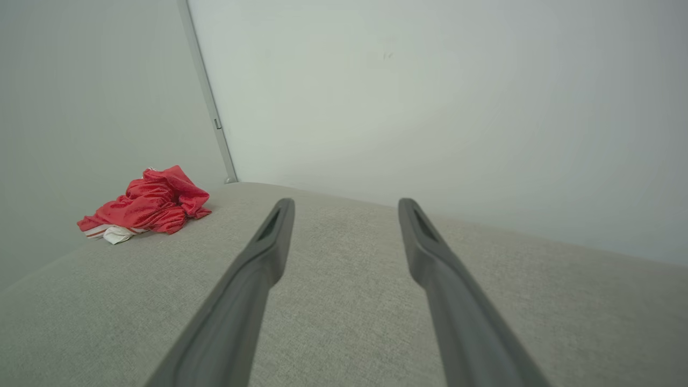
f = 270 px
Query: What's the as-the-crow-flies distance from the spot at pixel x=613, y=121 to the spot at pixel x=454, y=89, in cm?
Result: They're about 25.3 cm apart.
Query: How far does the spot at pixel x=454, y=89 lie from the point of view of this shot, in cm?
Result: Depth: 50.3 cm.
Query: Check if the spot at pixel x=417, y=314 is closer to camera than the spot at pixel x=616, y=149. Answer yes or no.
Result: yes
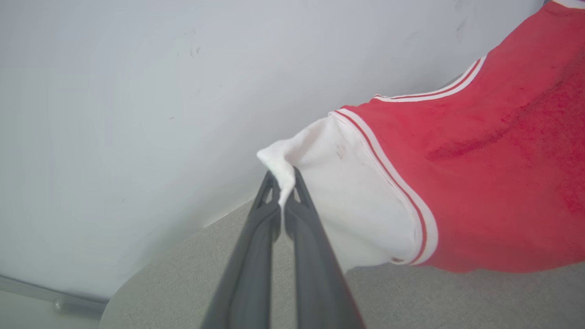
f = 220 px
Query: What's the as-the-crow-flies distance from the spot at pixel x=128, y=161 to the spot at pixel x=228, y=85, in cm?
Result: They're about 27.9 cm apart.
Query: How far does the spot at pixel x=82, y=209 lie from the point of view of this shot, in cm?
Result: Depth: 51.2 cm.
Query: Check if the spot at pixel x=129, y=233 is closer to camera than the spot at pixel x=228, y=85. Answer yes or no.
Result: no
